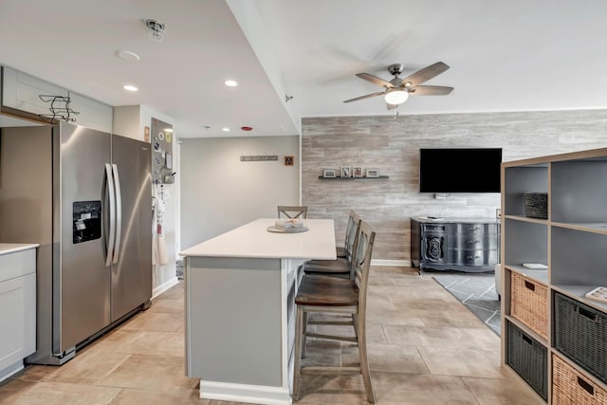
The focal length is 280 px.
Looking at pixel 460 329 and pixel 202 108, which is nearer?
pixel 460 329

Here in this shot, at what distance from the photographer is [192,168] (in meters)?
5.18

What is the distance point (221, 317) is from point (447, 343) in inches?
74.1

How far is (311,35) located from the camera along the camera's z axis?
2.37m

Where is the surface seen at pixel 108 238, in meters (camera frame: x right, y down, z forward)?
(-1.69, 0.31, 2.44)

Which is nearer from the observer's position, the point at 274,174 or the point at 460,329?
the point at 460,329

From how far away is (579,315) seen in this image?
1.37 m

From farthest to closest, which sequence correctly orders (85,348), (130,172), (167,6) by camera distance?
(130,172)
(85,348)
(167,6)

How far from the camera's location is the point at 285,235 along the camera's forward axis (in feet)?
7.73

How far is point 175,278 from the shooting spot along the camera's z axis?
3.97 metres

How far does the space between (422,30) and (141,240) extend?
325 cm

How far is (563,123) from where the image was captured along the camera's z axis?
451 cm

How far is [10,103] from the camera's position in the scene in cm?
228

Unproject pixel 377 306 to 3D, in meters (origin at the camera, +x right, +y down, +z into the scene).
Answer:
(0.82, 1.15, 3.11)

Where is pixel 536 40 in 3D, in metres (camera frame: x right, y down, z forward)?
(2.03, -1.42, 2.45)

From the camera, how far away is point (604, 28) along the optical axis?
2293mm

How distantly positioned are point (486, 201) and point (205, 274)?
4670mm

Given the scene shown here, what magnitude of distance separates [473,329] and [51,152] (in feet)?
12.4

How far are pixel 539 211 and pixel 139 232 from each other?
3290 millimetres

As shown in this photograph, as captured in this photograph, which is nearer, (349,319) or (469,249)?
(349,319)

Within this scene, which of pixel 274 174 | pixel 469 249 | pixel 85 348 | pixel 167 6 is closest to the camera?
pixel 167 6

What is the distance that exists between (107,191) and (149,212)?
2.06ft

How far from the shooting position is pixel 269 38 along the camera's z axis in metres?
2.38
